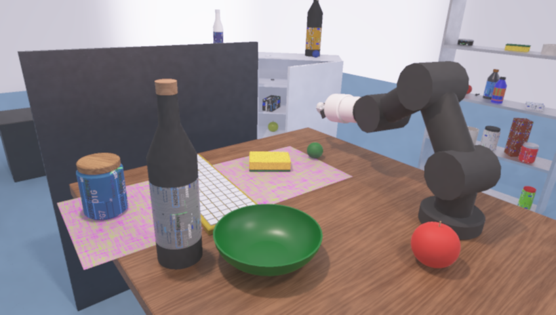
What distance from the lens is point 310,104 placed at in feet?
6.260

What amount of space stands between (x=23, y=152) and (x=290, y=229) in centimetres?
216.7

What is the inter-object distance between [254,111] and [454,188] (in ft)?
3.314

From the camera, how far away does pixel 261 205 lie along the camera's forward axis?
71.1cm

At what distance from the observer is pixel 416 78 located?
721mm

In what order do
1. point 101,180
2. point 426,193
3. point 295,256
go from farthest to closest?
point 426,193 → point 101,180 → point 295,256

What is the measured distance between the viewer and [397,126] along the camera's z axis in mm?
926

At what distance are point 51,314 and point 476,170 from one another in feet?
4.727

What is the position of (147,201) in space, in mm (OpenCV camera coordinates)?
(-283, 96, 806)

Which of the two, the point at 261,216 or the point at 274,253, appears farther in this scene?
the point at 261,216

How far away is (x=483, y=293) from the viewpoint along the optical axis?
1.905ft

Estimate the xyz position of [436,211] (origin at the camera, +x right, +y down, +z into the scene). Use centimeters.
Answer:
(31.6, 10.8, 73.9)

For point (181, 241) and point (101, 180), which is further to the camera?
point (101, 180)

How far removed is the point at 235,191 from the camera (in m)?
0.829

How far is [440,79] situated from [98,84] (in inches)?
38.20

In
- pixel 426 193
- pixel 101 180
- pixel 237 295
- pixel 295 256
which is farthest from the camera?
pixel 426 193

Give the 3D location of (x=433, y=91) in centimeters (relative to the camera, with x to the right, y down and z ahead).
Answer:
(29.0, -12.3, 69.3)

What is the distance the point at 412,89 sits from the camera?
0.734 metres

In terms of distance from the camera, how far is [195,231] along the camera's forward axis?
60.1 centimetres

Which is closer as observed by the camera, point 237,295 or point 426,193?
point 237,295

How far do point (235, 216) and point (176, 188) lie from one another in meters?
0.168

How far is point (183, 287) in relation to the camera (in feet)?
1.869

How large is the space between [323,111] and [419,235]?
52.5 cm
